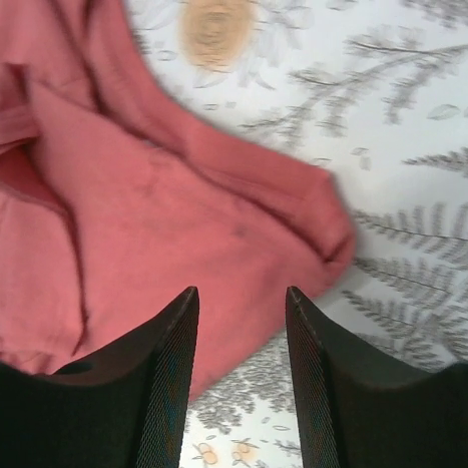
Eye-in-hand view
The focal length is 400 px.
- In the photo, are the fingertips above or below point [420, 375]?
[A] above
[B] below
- A
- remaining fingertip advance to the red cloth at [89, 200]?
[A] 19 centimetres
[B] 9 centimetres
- B
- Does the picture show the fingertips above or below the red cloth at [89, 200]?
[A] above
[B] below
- B
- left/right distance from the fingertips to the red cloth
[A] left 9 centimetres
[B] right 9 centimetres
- A
